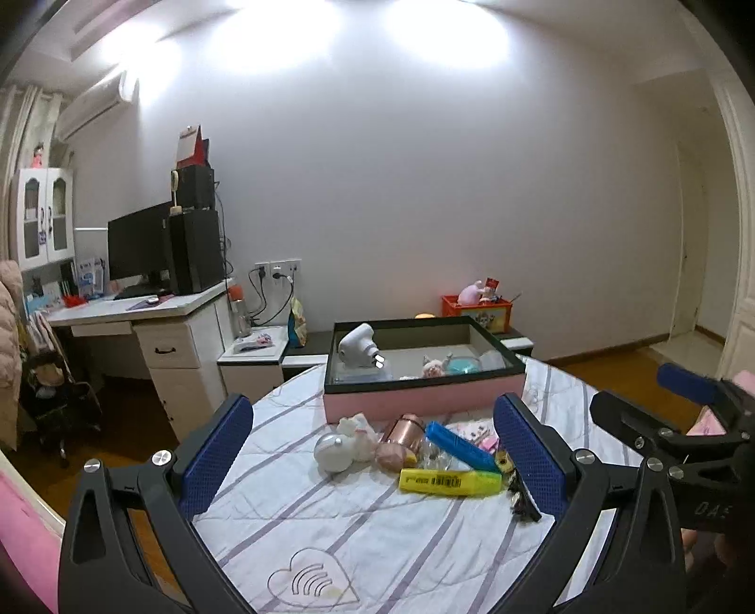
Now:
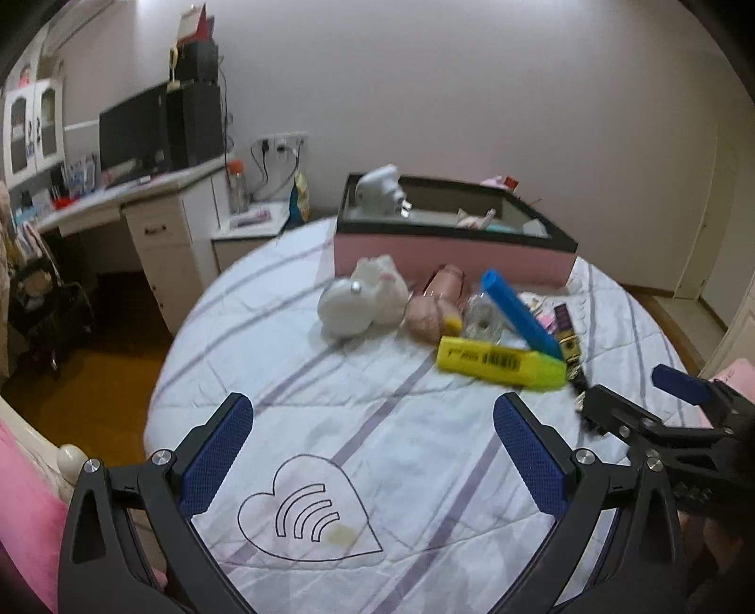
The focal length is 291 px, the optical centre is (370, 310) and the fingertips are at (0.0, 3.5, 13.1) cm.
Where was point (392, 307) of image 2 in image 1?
[366, 450]
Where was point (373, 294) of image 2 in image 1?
[351, 443]
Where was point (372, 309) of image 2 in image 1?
[351, 453]
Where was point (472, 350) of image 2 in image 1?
[423, 476]
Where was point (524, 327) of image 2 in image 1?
[461, 456]
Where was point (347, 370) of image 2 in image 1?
[336, 495]
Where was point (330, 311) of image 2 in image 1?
[322, 457]
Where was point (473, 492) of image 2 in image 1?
[420, 567]
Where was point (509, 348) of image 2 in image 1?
[454, 470]
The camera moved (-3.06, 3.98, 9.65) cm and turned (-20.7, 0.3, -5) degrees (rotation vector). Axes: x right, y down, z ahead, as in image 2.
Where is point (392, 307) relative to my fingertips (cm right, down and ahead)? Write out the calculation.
Same point in image 1: (366, 450)
Lens distortion: small
Without the rotation = (366, 450) rotated by (20.7, -0.3, 5) degrees = (358, 335)
Disparity in x = 358 - 392 = -34 px
Pixels from centre = 358 - 370 = -12 px
Depth = (focal length × move right - pixels from centre × move ahead) / disparity = (291 × (-3.06) - (-12) × 9.65) / (-34) = (-890.46 - (-115.8)) / (-34) = -774.66 / (-34) = 22.8 cm
Right of the camera = (x - centre x) × depth / focal length = (392 - 370) × 22.8 / 291 = 1.7 cm
Down from the camera = (y - centre y) × depth / focal length = (307 - 310) × 22.8 / 291 = -0.2 cm
From the fingertips = (right, down, depth) - fingertips = (1.7, -0.2, 22.8) - (0.0, 3.5, 13.1) = (1.7, -3.7, 9.7) cm
Would the fingertips close on that exact spot? no
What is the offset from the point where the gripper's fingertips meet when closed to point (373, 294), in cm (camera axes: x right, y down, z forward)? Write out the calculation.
Same point in image 1: (351, 443)
Lens distortion: too large to triangulate
Estimated depth ≈ 21.0 cm
Right of the camera = (x - centre x) × depth / focal length = (373 - 370) × 21.0 / 291 = 0.2 cm
Down from the camera = (y - centre y) × depth / focal length = (294 - 310) × 21.0 / 291 = -1.2 cm
From the fingertips = (right, down, depth) - fingertips = (0.2, -1.2, 21.0) - (0.0, 3.5, 13.1) = (0.2, -4.7, 7.9) cm
Would the fingertips close on that exact spot? no
